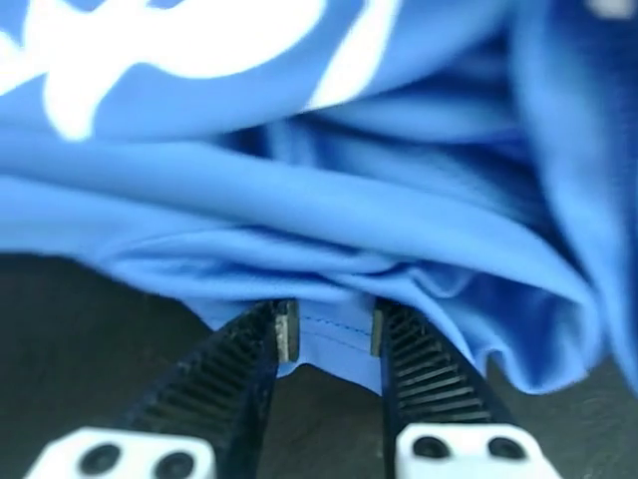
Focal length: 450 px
Distance of pixel x=246, y=342 from the lens?
A) 21.9 centimeters
B) 10.7 centimeters
=> B
Between pixel x=55, y=425 and pixel x=281, y=299, which is at greater depth?
A) pixel x=55, y=425
B) pixel x=281, y=299
=> A
distance camera pixel x=192, y=148
A) 7.1 centimeters
B) 17.7 centimeters
C) 11.2 centimeters
D) 28.1 centimeters
=> C
Depth-wise, which is further back, pixel x=422, y=415 or pixel x=152, y=151?
A) pixel x=152, y=151
B) pixel x=422, y=415
=> A
Can you measure pixel x=602, y=387 to pixel x=246, y=342?
A) 12.4 centimeters
B) 7.9 centimeters
C) 19.5 centimeters
=> A
How far does pixel x=281, y=299 sit from pixel x=152, y=151?
A) 5.1 centimeters
B) 2.2 centimeters
C) 7.8 centimeters
D) 3.3 centimeters
=> A
What depth does the camera see pixel x=602, y=387 at?
A) 9.3 centimeters
B) 15.2 centimeters
=> B
Please give distance of pixel x=422, y=415 from pixel x=192, y=148.
A) 7.9 centimeters
B) 5.1 centimeters
=> A
